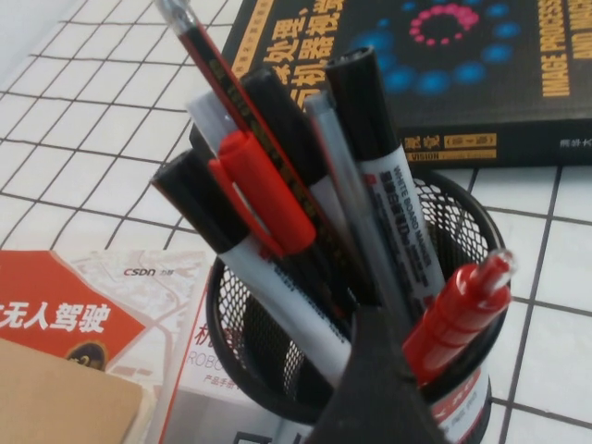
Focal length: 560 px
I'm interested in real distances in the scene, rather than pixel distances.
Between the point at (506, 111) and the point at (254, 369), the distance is 18 centimeters.
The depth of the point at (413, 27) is 33 centimeters.
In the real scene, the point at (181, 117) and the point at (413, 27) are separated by 17 centimeters, point to point.
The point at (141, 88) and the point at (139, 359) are 24 centimeters apart.
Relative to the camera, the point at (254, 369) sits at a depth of 18 centimeters.
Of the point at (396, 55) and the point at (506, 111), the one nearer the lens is the point at (506, 111).
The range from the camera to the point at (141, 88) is 43 centimeters.
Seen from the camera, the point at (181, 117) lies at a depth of 39 centimeters.
